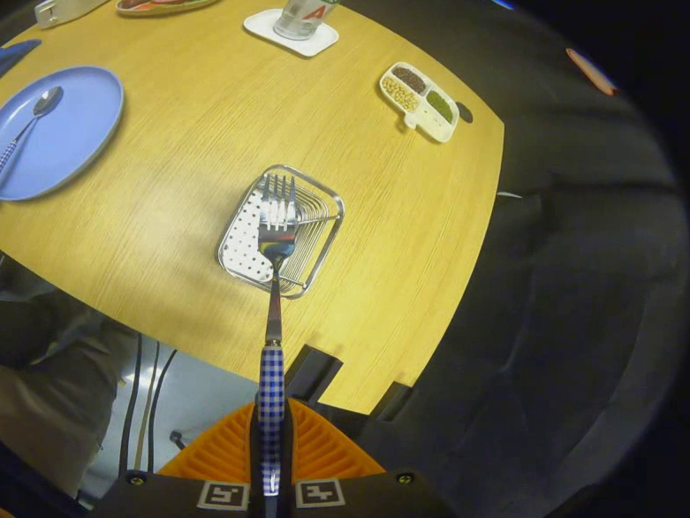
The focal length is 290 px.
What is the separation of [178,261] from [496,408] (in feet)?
2.47

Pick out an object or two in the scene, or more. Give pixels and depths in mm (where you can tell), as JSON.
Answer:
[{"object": "fork", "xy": [274, 316]}, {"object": "white square coaster", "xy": [312, 47]}, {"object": "white dotted panel", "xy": [245, 240], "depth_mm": 280}, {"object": "wooden table", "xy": [196, 139], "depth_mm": 262}, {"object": "wire cutlery holder", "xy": [320, 236]}, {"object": "blue plate", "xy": [81, 130], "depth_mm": 187}]

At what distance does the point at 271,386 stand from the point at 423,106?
0.49 m

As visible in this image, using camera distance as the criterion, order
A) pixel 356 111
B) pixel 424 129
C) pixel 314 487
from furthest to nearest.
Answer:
1. pixel 424 129
2. pixel 356 111
3. pixel 314 487

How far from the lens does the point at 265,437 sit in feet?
0.33

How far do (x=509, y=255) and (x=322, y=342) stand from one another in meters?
0.50

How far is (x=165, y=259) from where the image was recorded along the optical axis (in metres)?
0.25

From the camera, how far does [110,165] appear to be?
8.57 inches

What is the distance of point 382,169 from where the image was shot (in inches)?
14.63

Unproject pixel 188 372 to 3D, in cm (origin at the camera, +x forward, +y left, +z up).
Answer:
(87.6, 56.2, -48.0)

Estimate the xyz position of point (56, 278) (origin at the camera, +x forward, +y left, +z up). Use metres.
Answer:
(0.189, 0.293, -0.012)

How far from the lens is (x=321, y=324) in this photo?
1.108 ft

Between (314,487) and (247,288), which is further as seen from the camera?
(247,288)

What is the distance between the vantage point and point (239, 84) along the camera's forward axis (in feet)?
0.93

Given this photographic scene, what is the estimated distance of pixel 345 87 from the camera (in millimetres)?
350

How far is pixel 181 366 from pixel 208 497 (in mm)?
1062

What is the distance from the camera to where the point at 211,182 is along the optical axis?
0.27 m

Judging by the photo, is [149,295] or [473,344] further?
[473,344]
